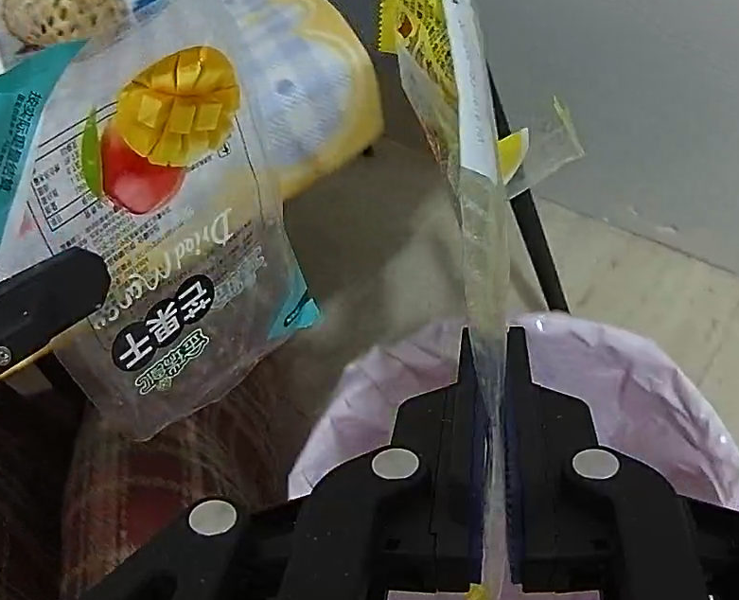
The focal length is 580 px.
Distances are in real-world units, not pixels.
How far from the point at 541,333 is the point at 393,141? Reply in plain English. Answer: Straight-line distance, the point at 393,141 to the point at 541,333: 678 mm.
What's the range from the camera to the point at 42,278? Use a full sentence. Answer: Along the camera's viewing axis, the point at 42,278 is 139 mm out.
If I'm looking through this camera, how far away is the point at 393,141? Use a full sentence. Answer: Measured from the camera, the point at 393,141 is 983 mm away.
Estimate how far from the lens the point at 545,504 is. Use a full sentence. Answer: From the viewpoint of this photo, the point at 545,504 is 77 mm away.
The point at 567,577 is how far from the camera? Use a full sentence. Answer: The camera is separated from the point at 567,577 by 70 mm.
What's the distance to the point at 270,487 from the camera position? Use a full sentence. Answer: Seen from the camera, the point at 270,487 lies at a depth of 450 mm.
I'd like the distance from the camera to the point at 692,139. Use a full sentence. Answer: From the lens, the point at 692,139 is about 540 mm away.
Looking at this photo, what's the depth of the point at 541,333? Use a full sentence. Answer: The photo places the point at 541,333 at a depth of 377 mm.
